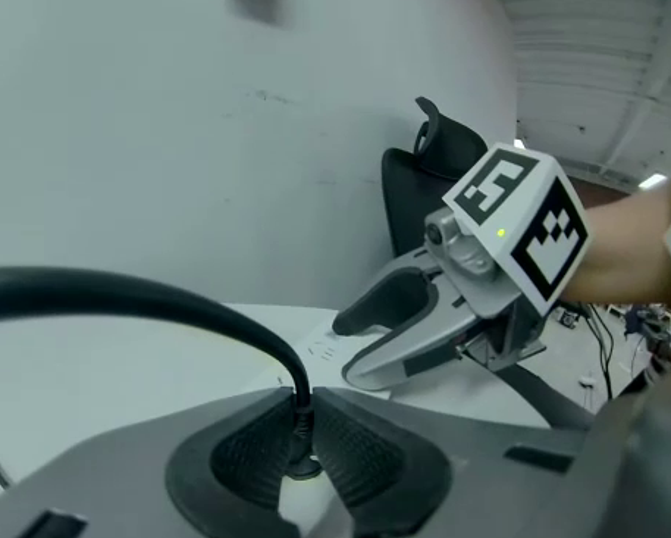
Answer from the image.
Input: What's the depth of the spot at [213, 97] in this frame (m)? Number only.
Output: 0.273
Input: What depth would a depth sensor at the camera report for the spot at [404, 91] (m)? Number only.
Output: 0.527
Input: Depth reading at the spot at [128, 330] (m)? Number only.
Output: 0.198
